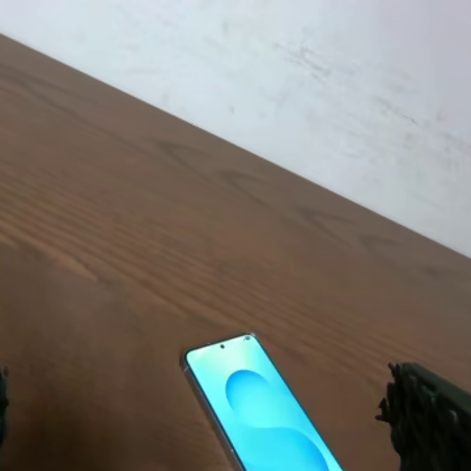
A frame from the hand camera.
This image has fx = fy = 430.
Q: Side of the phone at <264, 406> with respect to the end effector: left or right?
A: Right.
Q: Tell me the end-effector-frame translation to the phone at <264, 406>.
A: Right 46 mm, then down 154 mm, then forward 133 mm.
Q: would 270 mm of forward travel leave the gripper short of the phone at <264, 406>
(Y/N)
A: N.
